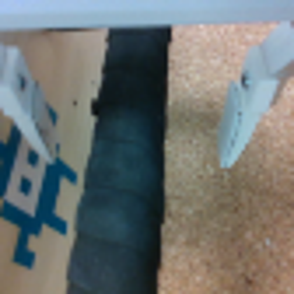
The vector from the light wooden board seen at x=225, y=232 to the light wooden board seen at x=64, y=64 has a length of 160mm.
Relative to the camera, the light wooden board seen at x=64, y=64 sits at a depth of 241mm.
